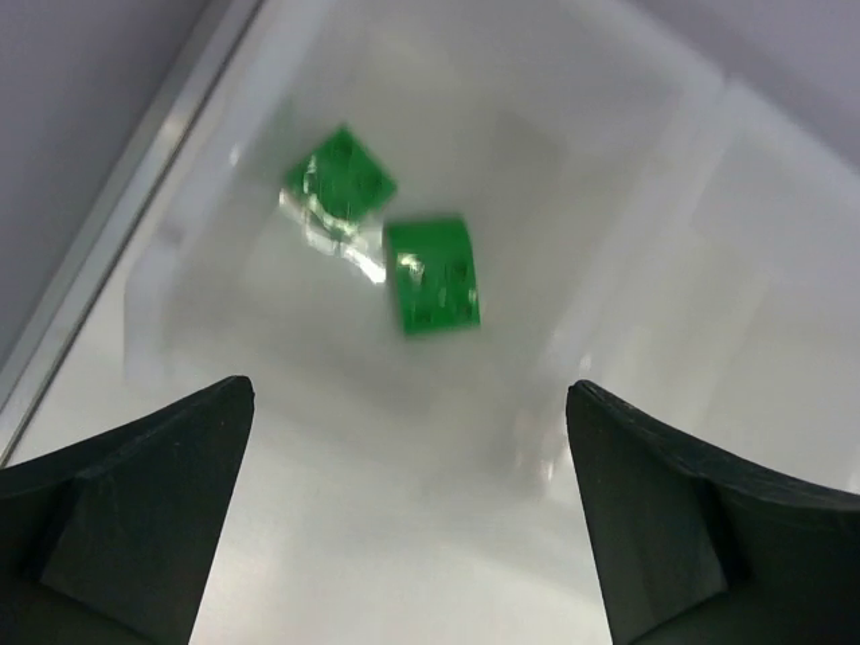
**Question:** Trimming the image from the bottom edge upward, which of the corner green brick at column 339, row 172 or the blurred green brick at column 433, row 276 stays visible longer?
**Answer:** the corner green brick

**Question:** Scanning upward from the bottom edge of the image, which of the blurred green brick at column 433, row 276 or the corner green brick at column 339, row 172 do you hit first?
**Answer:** the blurred green brick

